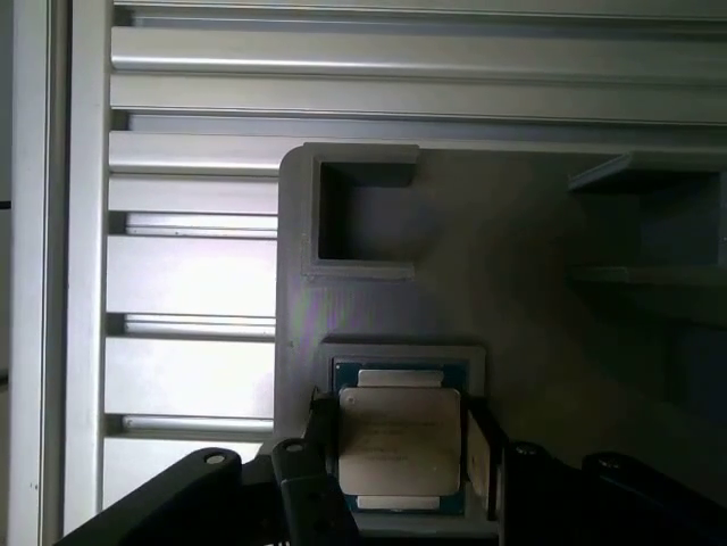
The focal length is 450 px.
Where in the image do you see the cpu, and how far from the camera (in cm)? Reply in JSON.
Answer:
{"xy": [401, 455], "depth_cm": 15.4}

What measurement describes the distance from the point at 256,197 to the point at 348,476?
10.8 centimetres

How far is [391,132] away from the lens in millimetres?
173

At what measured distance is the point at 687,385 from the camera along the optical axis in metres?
0.154

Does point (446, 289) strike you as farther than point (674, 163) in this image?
Yes

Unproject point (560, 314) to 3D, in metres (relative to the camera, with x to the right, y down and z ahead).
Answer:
(0.073, 0.013, 0.166)

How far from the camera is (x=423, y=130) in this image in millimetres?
172

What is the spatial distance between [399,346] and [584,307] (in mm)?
71

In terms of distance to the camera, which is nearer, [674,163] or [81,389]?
[674,163]

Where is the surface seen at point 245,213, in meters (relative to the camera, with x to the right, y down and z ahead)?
(-0.046, -0.025, 0.173)

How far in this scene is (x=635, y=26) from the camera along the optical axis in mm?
171

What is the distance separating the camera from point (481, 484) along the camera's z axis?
130mm

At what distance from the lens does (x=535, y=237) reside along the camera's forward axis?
0.543ft

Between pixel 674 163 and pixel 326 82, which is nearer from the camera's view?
pixel 674 163

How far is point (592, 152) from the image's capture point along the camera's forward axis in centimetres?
17.2

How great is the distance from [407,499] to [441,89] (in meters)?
0.152

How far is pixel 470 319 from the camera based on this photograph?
6.55 inches

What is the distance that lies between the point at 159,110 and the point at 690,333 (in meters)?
0.210
